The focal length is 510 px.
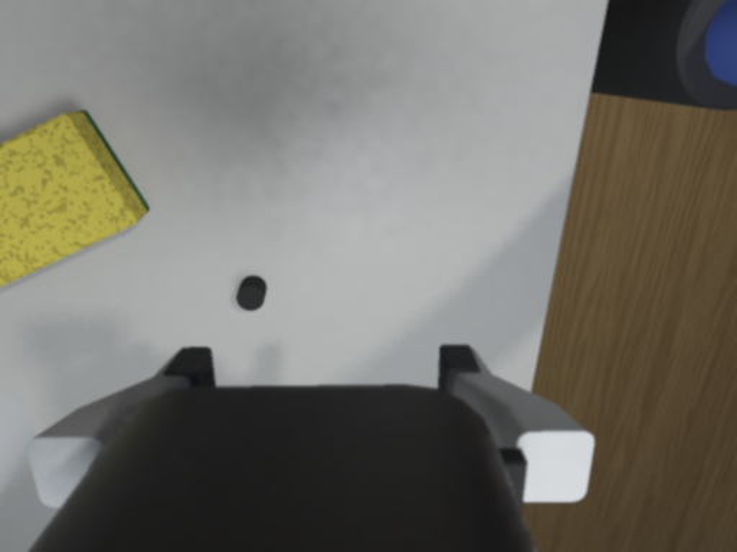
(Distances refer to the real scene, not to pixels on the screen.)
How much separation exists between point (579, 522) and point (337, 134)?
1.75 m

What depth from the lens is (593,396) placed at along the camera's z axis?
1469 mm

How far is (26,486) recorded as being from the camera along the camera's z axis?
43.2cm

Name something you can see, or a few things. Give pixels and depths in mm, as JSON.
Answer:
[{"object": "sponge", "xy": [61, 194], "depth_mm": 310}, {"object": "cap", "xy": [252, 292], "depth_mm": 358}]

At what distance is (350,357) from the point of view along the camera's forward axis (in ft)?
1.34

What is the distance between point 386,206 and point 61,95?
0.22 metres

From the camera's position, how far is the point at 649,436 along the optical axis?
1548 mm

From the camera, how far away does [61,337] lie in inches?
14.99

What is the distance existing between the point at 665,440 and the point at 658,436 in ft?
0.11

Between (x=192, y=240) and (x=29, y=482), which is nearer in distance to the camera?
(x=192, y=240)

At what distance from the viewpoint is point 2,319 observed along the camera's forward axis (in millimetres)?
372

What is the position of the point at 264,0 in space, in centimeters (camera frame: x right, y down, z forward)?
(-6.2, -16.4, 30.6)

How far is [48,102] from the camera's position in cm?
31.8

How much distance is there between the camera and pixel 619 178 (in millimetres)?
1218

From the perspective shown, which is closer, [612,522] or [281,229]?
[281,229]

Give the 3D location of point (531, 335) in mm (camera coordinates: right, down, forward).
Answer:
(132, 48, 415)

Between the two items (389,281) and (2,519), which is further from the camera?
(2,519)

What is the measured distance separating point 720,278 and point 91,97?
151.0cm
